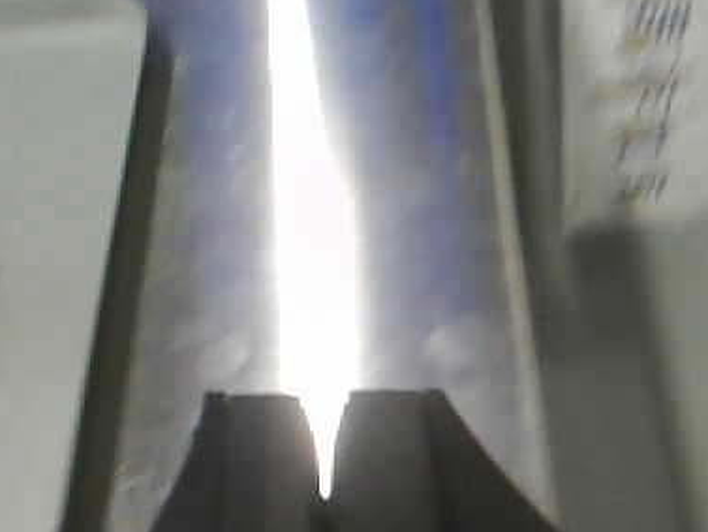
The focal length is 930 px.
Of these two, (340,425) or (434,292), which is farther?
(434,292)

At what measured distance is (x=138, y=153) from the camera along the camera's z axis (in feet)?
1.16

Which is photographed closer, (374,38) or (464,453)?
(464,453)

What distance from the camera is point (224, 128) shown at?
356 millimetres

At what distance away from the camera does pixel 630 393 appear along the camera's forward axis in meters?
1.05

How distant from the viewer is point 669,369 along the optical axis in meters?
1.05

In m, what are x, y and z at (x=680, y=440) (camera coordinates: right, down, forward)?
(0.345, 0.183, 1.019)

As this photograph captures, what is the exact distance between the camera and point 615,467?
3.388 feet

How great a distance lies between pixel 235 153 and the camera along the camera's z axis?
34.9cm

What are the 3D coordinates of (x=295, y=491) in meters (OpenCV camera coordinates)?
(-0.006, 0.023, 0.099)

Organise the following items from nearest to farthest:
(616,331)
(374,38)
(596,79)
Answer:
(374,38) → (596,79) → (616,331)

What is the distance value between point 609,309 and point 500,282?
0.84 m

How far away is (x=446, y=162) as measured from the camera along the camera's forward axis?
329 millimetres

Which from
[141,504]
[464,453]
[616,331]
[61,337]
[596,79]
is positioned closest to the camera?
[464,453]

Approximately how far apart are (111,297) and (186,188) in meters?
0.05

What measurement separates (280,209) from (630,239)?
898 millimetres

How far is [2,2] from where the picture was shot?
38.1 centimetres

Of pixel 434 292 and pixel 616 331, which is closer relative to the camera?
pixel 434 292

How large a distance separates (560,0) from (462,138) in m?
0.63

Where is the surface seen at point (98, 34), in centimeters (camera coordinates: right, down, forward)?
(-10.7, -9.7, 38.5)

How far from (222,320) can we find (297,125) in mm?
83

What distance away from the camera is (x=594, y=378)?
3.532 ft

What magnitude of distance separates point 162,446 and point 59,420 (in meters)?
0.04
